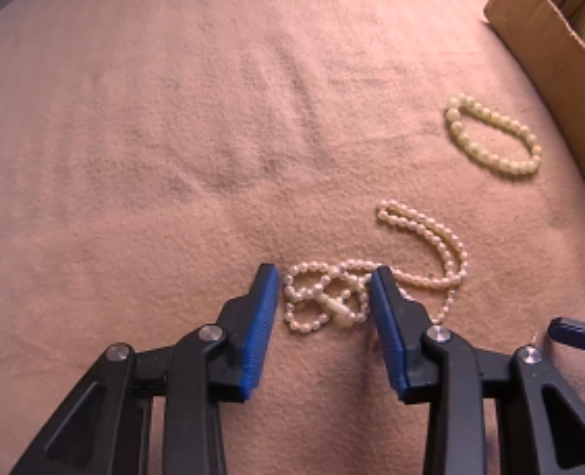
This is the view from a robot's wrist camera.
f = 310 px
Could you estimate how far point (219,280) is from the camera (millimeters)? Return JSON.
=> {"result_mm": 122}
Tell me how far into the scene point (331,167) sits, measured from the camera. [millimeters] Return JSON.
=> {"result_mm": 136}
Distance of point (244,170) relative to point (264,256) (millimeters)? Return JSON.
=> {"result_mm": 38}
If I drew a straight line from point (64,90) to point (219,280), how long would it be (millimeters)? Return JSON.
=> {"result_mm": 146}
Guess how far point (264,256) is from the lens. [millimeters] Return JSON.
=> {"result_mm": 126}
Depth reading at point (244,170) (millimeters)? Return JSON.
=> {"result_mm": 133}
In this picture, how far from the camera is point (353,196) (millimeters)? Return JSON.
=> {"result_mm": 134}
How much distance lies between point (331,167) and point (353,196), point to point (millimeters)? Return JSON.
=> {"result_mm": 16}
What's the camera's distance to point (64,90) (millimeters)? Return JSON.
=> {"result_mm": 133}
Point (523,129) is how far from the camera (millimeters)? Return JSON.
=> {"result_mm": 148}
